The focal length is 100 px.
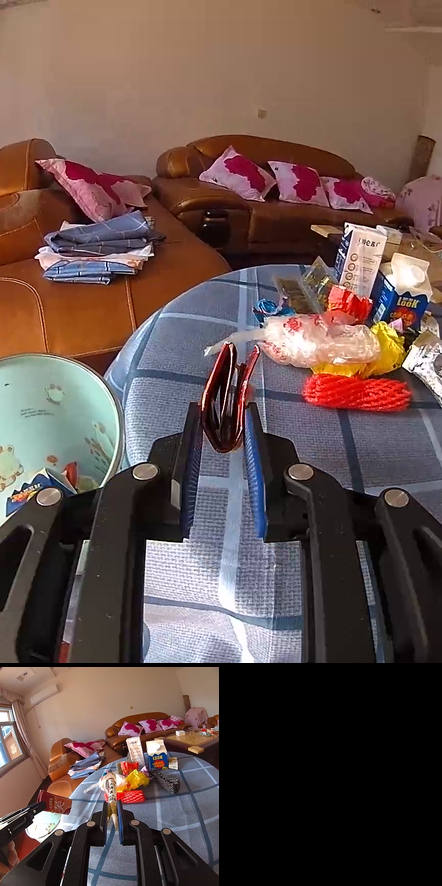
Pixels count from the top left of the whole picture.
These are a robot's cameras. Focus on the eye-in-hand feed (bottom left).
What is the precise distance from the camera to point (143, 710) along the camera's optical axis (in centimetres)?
244.0

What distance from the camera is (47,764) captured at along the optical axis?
2.51 meters

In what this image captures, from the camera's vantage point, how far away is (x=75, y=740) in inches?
97.80

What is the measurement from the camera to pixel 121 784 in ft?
0.89

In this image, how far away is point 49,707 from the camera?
1.94 m

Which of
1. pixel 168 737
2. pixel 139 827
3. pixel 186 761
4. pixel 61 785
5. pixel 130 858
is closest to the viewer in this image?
pixel 139 827

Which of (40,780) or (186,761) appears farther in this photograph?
(40,780)

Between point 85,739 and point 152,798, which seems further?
point 85,739

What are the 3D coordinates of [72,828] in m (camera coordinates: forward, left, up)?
(0.238, 0.098, -0.137)

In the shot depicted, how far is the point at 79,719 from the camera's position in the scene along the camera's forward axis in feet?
7.50

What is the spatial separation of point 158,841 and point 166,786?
22.3 cm

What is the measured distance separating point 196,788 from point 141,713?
117.42 inches

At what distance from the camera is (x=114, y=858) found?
0.496 ft

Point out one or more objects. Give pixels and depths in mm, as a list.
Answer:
- wrapper [112,800]: 126 mm

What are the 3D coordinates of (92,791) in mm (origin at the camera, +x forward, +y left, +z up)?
(373, 60, -53)

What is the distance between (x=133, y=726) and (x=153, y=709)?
126.4cm

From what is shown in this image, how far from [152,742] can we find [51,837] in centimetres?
38.4

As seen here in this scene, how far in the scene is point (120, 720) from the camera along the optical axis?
7.605 ft
